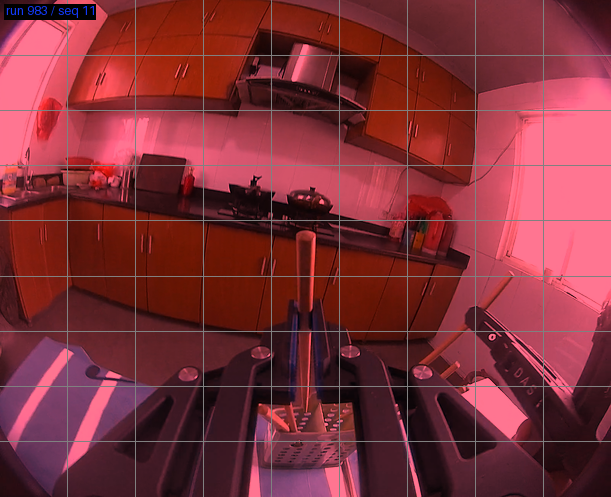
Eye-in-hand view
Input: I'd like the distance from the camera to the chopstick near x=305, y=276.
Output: 0.3 ft
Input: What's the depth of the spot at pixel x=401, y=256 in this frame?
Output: 4.8 ft
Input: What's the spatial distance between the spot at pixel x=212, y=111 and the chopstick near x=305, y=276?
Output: 6.0 ft
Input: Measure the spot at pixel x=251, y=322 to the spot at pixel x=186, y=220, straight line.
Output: 2.4 ft
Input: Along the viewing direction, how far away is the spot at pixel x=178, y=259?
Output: 4.0 ft
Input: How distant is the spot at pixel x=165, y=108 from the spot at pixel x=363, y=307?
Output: 6.9 ft
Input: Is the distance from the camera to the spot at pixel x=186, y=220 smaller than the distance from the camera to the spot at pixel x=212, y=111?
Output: yes
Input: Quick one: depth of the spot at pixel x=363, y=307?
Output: 5.0 ft
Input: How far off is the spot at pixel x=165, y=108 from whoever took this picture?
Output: 4.4 ft
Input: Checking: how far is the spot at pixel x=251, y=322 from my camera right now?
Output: 4.6 ft
